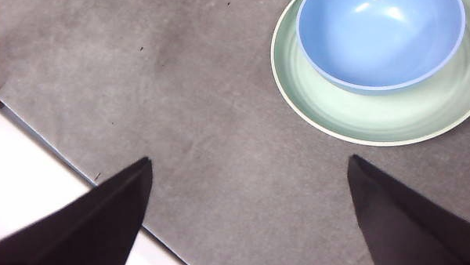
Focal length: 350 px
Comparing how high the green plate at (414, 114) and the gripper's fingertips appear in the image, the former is higher.
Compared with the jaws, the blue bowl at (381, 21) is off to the right.
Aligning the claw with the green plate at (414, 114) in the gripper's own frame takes 146 mm to the right and 68 mm down.
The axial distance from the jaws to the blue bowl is 263 mm.
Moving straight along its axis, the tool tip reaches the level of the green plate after 179 mm.
